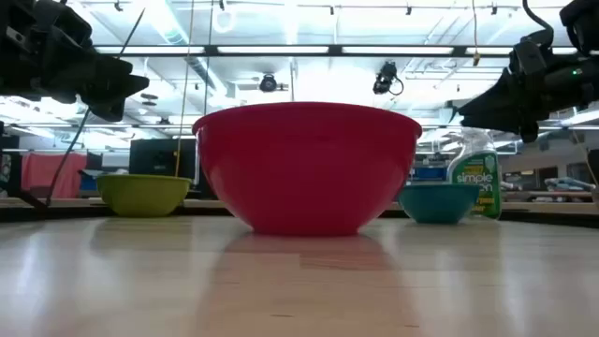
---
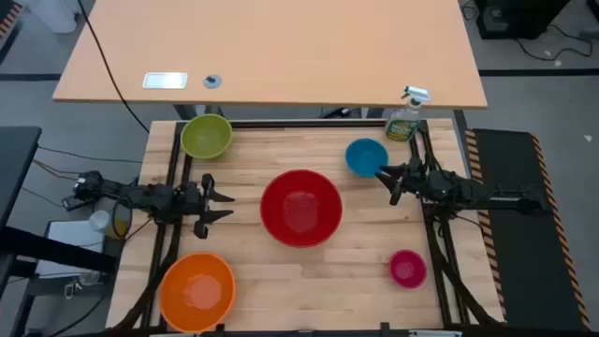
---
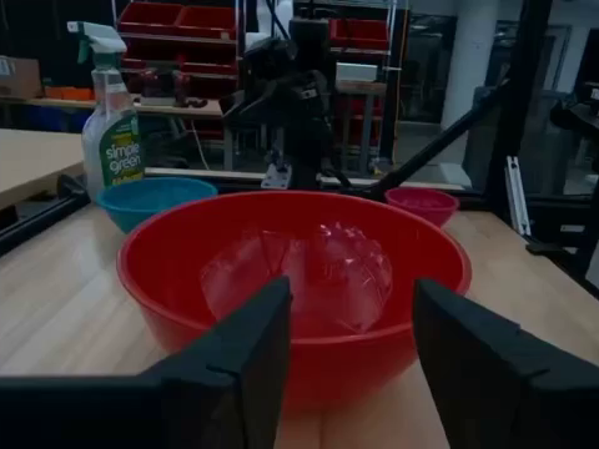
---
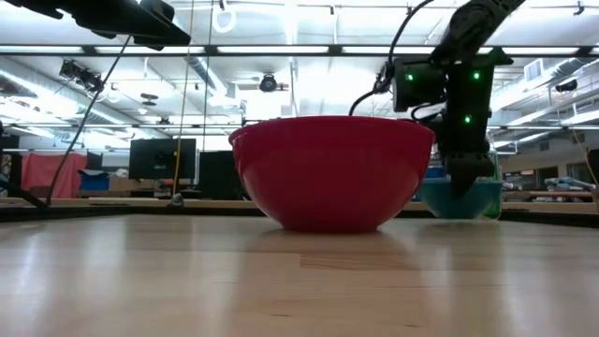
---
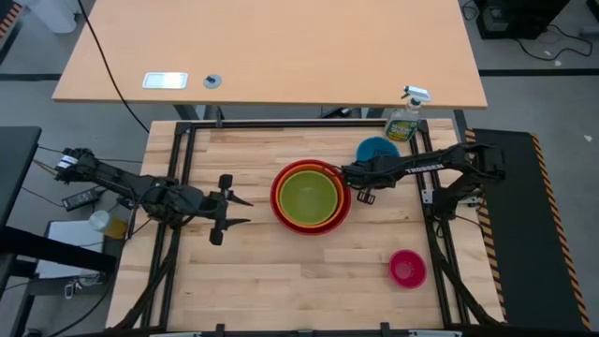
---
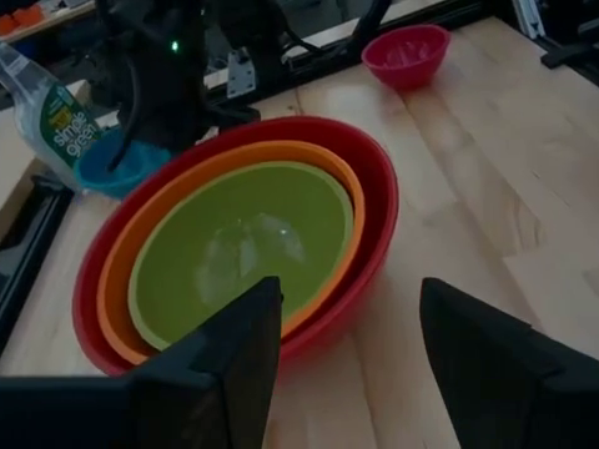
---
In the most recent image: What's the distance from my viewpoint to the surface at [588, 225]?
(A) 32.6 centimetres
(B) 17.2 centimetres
(A) 32.6 centimetres

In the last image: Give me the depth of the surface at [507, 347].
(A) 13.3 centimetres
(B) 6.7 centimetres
(B) 6.7 centimetres

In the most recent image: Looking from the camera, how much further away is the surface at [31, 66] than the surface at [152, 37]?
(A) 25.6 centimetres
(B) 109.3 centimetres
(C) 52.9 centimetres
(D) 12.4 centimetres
(A) 25.6 centimetres

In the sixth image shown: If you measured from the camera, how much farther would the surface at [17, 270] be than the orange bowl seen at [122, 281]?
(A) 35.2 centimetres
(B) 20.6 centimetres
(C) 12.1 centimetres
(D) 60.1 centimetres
(B) 20.6 centimetres

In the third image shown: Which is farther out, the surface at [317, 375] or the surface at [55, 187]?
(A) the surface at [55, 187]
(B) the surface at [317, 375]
(A) the surface at [55, 187]

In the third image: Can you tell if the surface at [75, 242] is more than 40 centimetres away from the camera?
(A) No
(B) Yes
(B) Yes

